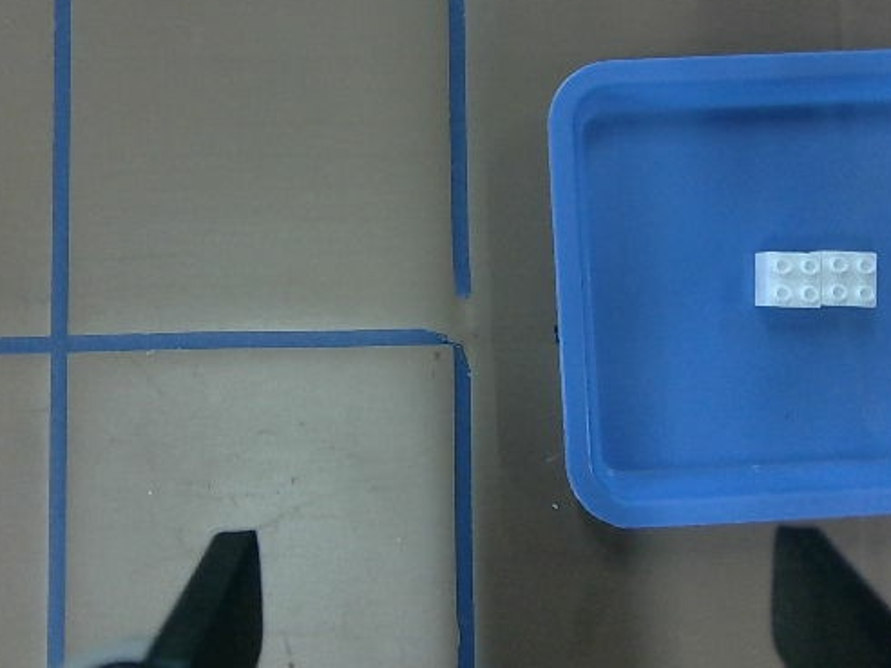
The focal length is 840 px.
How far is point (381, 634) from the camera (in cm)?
49.5
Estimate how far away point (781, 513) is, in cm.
47.1
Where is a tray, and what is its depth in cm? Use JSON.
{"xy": [718, 410], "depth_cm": 50.3}
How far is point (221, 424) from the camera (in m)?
0.500
